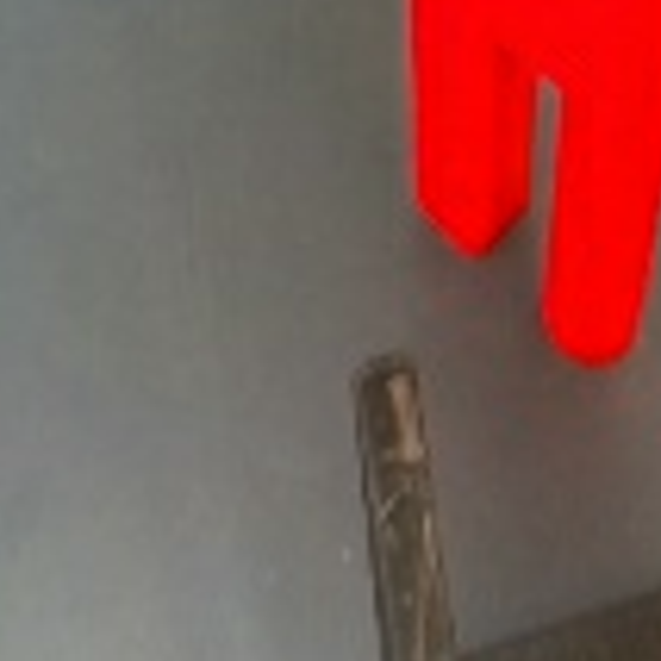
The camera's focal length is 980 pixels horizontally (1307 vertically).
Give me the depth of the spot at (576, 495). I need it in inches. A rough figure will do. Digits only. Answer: 7
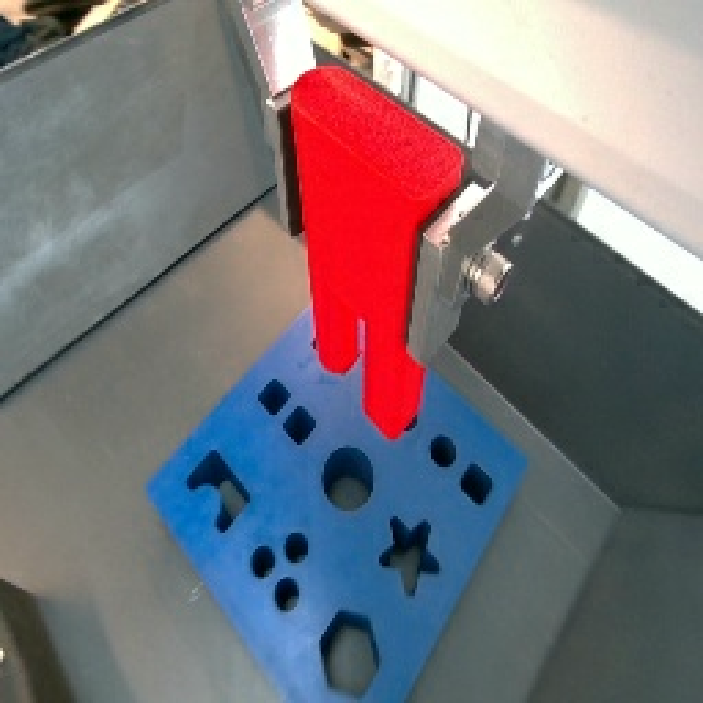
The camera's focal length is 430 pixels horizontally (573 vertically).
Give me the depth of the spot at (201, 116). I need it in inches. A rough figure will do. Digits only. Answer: 21
